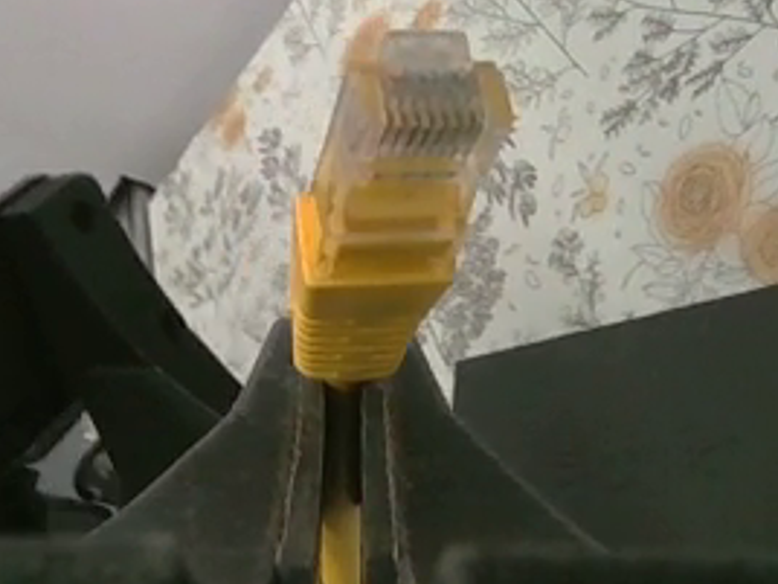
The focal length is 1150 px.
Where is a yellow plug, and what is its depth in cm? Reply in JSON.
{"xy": [422, 123], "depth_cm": 8.4}
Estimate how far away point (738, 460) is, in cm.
31.0
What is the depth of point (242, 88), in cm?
75.5
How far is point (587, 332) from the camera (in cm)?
37.5
